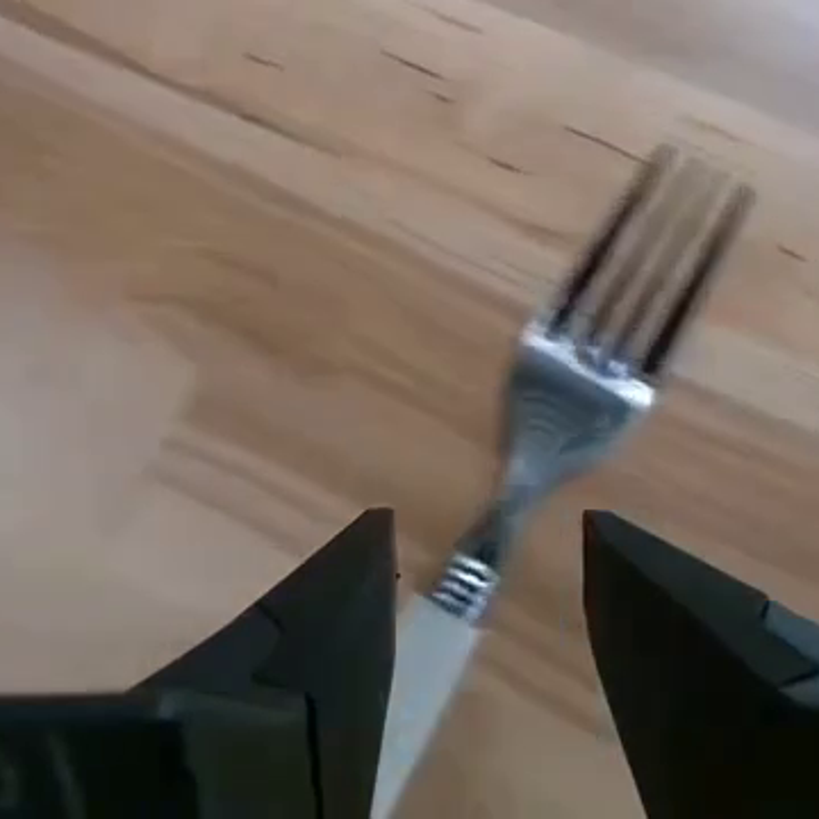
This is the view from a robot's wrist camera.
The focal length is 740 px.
forward gripper travel left to the white-handled fork at (585, 342) - 36 millimeters
left/right shift for the white-handled fork at (585, 342) - Right by 18 millimeters
